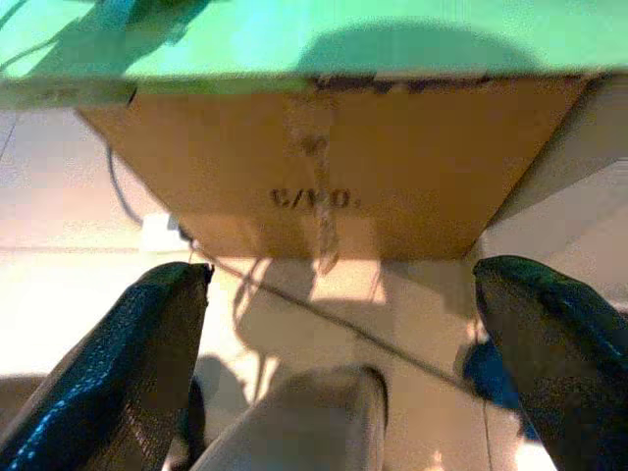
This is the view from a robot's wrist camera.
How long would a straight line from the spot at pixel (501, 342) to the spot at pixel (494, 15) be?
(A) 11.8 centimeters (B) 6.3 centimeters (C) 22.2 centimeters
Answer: C
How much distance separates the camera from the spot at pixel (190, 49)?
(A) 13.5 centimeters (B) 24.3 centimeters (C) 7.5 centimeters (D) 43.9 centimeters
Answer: B
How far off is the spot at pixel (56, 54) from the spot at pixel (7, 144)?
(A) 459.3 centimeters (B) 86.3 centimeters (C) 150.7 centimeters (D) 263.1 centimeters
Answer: B
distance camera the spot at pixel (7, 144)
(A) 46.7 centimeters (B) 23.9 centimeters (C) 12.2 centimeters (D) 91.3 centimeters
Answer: D
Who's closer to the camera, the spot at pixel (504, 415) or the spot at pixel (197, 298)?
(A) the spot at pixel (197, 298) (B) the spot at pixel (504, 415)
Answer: A
